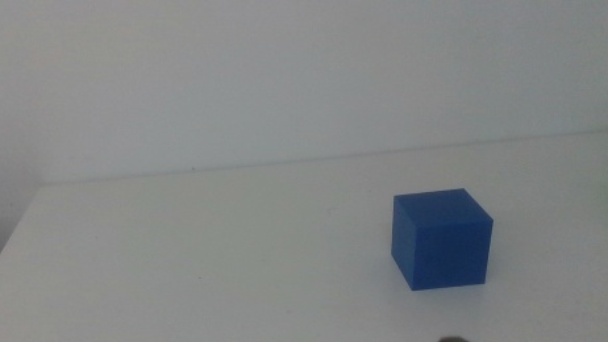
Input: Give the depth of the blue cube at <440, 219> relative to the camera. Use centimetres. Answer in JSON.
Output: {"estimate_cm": 38.3}
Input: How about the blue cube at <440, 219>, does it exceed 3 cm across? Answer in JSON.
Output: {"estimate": true}
